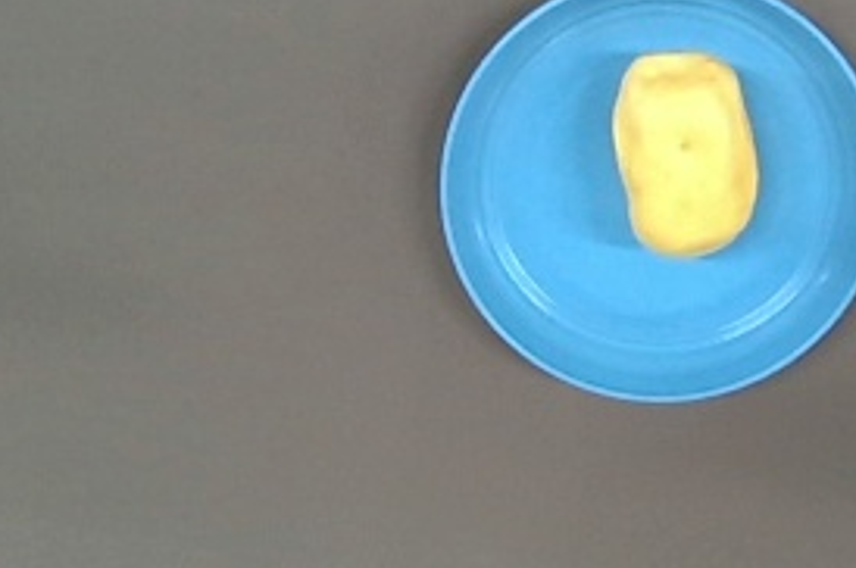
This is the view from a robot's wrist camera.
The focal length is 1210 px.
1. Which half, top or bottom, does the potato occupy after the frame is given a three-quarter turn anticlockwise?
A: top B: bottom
B
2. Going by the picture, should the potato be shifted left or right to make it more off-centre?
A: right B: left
A
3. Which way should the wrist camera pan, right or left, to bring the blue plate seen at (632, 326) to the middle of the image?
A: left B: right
B
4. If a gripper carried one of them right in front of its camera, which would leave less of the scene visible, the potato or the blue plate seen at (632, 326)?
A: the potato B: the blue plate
B
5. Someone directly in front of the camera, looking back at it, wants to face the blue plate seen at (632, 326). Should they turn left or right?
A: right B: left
B
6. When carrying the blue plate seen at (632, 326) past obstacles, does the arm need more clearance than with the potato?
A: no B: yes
B
